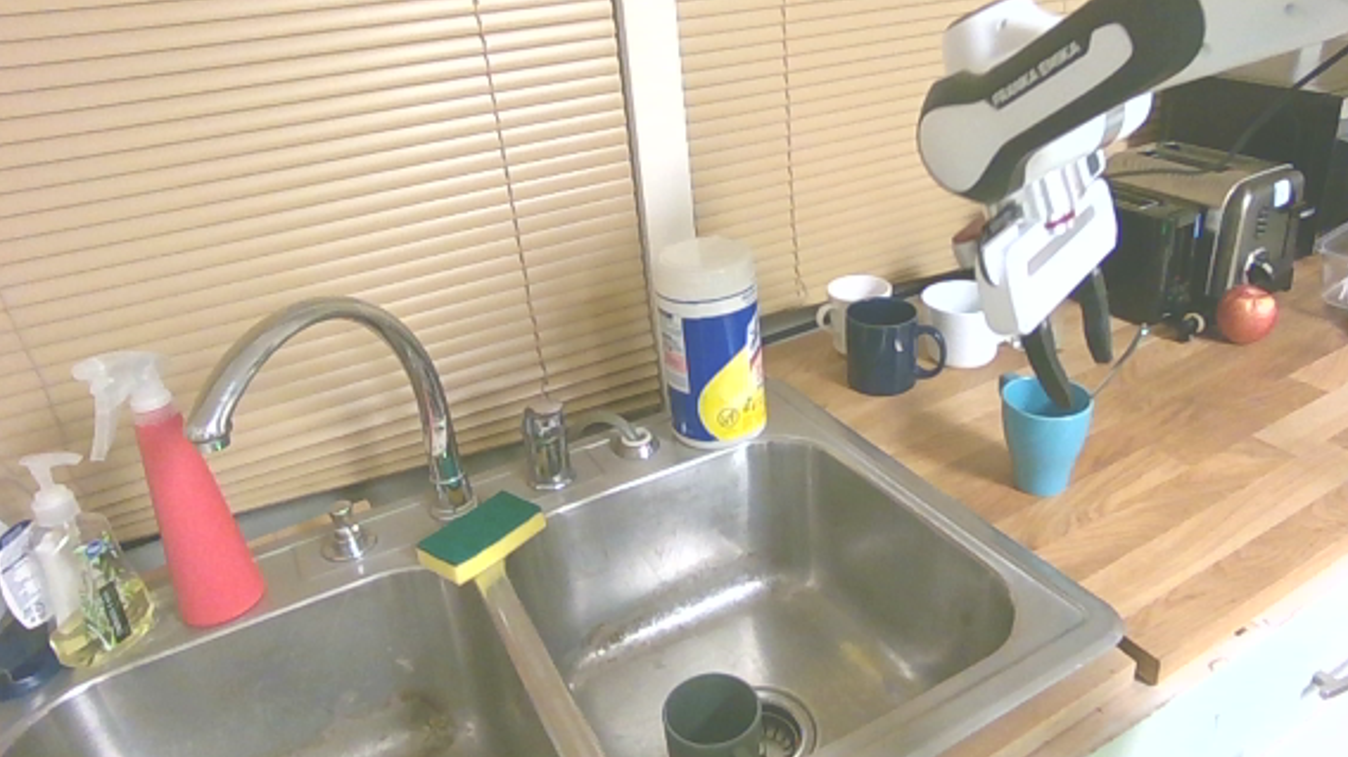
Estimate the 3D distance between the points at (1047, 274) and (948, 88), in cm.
21.6
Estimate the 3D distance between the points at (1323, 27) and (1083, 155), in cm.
22.1
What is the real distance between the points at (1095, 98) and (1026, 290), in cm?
24.5
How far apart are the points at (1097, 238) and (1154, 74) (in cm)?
35.5
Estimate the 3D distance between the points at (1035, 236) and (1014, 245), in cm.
3.3
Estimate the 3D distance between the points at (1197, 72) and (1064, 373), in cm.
35.6
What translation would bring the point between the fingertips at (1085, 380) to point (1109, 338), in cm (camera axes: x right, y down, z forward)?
2.6, -3.9, 1.1
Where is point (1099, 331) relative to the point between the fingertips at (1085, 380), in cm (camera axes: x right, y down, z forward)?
1.8, -4.6, 1.3
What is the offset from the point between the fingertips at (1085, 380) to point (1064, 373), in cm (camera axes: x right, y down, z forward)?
-3.6, -1.0, -4.6
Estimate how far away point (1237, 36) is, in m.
0.502
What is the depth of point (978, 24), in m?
0.753
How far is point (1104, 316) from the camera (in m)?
0.882
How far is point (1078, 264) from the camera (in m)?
0.839
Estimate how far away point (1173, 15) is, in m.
0.505
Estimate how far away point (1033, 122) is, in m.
0.610
